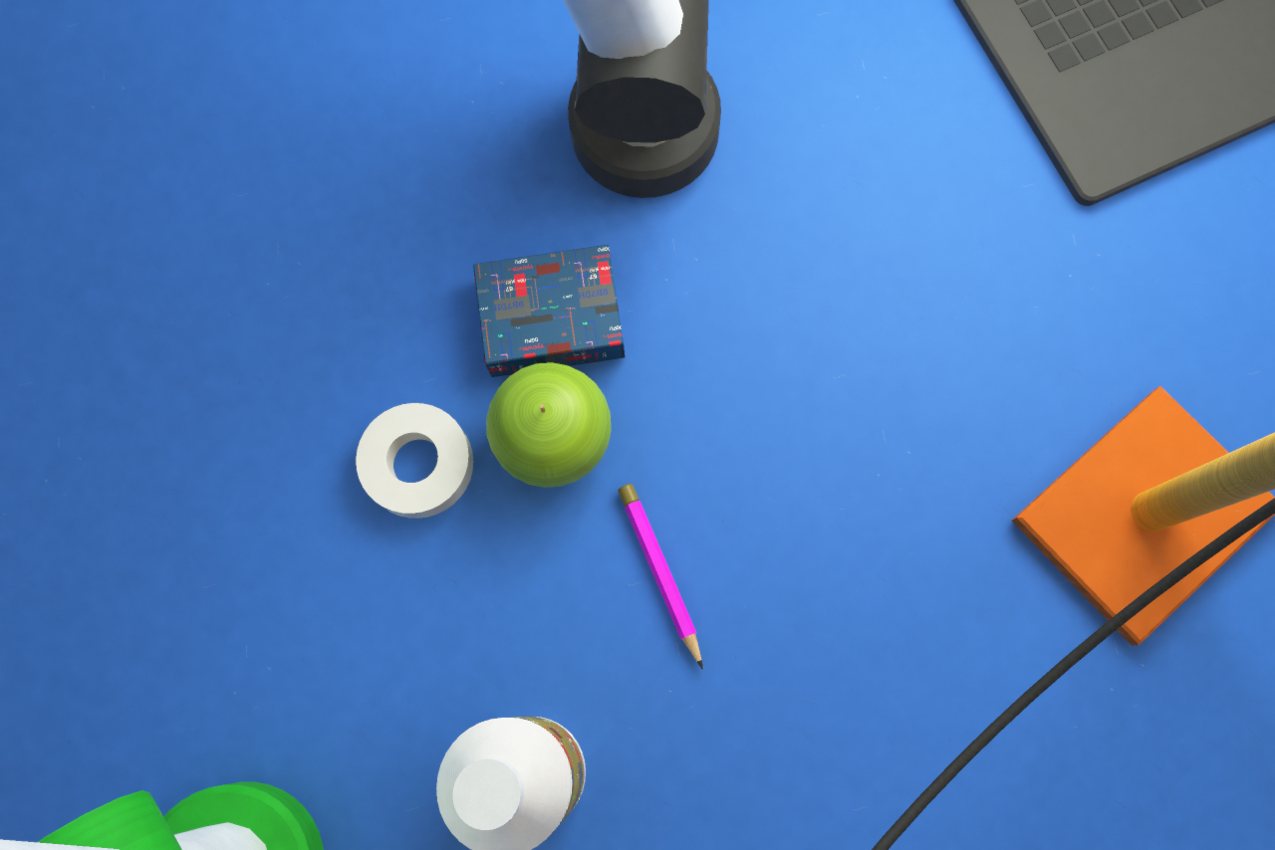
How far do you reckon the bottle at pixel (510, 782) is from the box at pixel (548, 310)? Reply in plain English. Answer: A straight line from the bottle at pixel (510, 782) to the box at pixel (548, 310) would be 31.1 cm long.
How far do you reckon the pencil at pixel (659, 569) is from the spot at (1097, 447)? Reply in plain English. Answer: A straight line from the pencil at pixel (659, 569) to the spot at (1097, 447) would be 27.9 cm long.
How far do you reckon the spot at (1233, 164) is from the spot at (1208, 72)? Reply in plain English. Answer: A straight line from the spot at (1233, 164) to the spot at (1208, 72) would be 6.5 cm long.
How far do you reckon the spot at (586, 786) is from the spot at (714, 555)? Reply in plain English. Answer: A straight line from the spot at (586, 786) to the spot at (714, 555) would be 15.7 cm long.
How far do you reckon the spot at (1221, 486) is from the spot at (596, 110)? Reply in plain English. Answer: A straight line from the spot at (1221, 486) to the spot at (596, 110) would be 39.7 cm long.
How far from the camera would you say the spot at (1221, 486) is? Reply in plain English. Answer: Looking through the camera, the spot at (1221, 486) is about 58.3 cm away.
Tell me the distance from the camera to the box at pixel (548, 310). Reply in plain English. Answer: Seen from the camera, the box at pixel (548, 310) lies at a depth of 71.5 cm.
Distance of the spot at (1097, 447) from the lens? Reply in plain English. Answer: Along the camera's viewing axis, the spot at (1097, 447) is 70.3 cm out.
